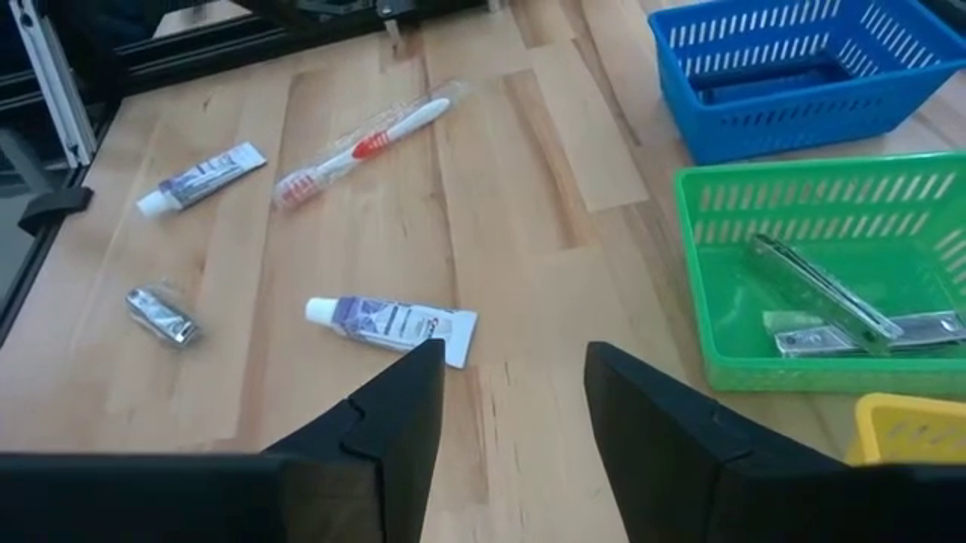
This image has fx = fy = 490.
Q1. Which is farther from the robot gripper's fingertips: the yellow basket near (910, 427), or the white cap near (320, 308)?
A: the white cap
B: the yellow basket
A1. A

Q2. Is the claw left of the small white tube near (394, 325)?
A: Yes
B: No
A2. B

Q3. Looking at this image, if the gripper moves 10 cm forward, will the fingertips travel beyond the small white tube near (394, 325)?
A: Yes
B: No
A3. B

